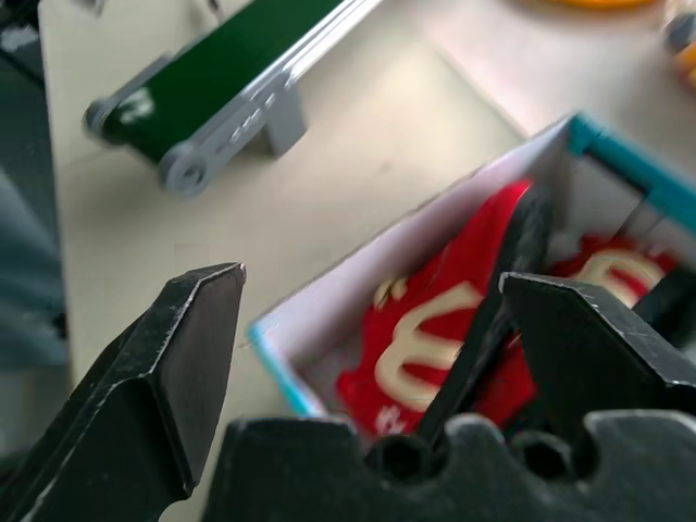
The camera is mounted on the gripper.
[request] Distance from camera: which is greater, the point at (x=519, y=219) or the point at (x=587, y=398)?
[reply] point at (x=519, y=219)
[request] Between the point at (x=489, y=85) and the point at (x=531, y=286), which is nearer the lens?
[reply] point at (x=531, y=286)
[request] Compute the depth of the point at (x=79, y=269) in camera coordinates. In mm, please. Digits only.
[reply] 330
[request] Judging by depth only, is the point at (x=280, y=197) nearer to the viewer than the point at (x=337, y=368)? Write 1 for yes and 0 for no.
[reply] 0
